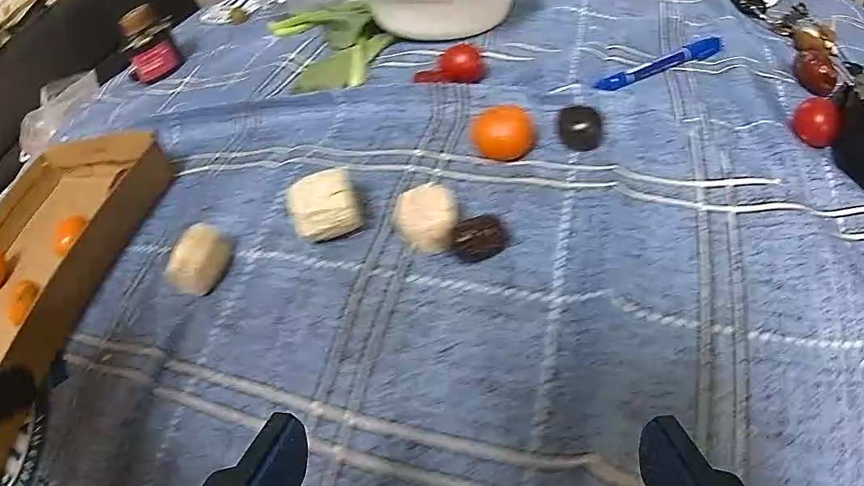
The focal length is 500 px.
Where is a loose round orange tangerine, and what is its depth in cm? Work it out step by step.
Position in the image: (502, 132)
Opposite edges: (469, 133), (537, 133)
Size in pixels = 537 - 469 = 68 px
Real size ~ 3.6 cm
Depth = focal length * real size / size in pixels = 500 * 3.6 / 68 = 26.5 cm
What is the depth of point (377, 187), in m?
0.265
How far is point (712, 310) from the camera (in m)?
0.192
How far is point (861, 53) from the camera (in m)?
0.305
